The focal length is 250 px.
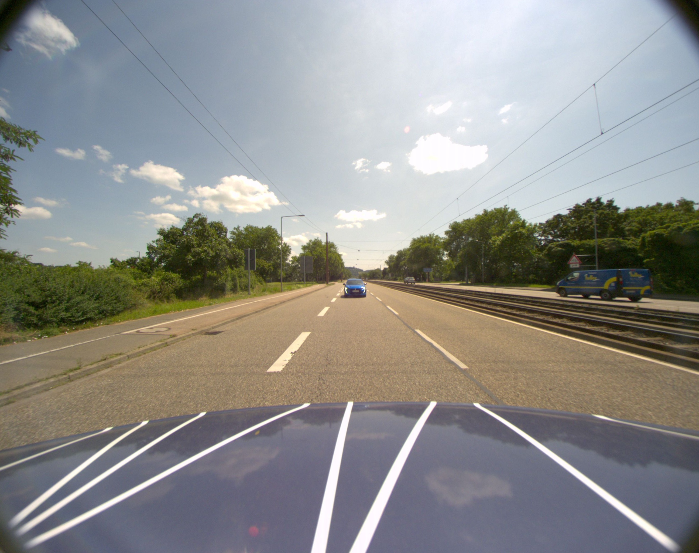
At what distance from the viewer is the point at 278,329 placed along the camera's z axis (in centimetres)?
836

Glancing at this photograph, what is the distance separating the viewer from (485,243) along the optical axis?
5151 centimetres

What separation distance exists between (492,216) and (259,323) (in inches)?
2175

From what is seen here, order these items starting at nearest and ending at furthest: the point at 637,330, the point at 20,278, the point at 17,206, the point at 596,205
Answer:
the point at 17,206, the point at 637,330, the point at 20,278, the point at 596,205

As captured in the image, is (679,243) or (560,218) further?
(560,218)

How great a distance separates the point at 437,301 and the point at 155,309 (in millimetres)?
14174

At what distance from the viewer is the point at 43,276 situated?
7248 mm

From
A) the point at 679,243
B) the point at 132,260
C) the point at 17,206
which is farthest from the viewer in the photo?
the point at 132,260

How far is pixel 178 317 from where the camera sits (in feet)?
33.0

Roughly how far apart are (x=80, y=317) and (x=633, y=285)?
24.4 meters

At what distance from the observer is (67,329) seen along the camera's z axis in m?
6.93

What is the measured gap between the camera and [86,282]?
7976 millimetres

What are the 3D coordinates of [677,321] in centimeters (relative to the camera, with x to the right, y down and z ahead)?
(1145, 148, 860)

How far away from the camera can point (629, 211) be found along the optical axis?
3486 centimetres

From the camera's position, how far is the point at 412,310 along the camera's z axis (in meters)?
12.0

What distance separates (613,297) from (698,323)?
7.83 m

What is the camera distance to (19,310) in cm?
610

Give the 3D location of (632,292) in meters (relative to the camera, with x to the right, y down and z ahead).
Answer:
(15.66, 0.75, 13.63)

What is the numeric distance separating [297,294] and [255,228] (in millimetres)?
46473

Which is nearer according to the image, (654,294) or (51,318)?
(51,318)

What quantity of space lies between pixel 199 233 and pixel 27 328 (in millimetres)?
10831

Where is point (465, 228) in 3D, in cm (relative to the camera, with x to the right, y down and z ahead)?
(2843, -1262, 6066)

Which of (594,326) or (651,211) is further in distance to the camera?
(651,211)
